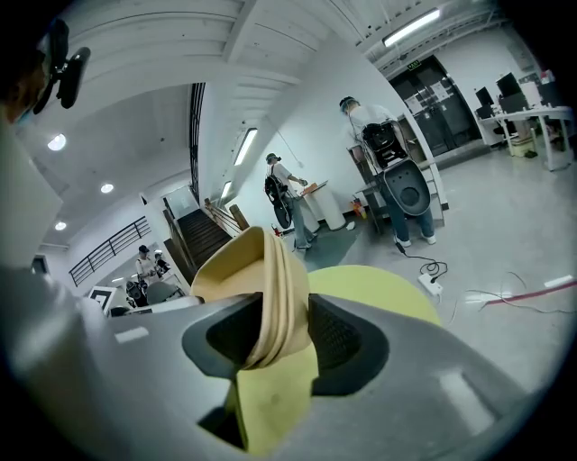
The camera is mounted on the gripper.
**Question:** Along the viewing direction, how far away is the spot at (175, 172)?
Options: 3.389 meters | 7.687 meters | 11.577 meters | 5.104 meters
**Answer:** 5.104 meters

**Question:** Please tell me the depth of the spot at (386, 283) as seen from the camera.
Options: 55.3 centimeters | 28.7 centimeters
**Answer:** 28.7 centimeters

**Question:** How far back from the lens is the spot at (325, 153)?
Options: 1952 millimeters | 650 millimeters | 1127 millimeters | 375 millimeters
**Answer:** 1952 millimeters

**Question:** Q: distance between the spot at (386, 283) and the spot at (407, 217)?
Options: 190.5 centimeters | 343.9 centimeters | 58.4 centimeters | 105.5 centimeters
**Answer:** 190.5 centimeters

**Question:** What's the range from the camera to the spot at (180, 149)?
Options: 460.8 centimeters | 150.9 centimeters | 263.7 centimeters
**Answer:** 460.8 centimeters

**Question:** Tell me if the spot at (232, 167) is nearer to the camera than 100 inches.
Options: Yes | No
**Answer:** No

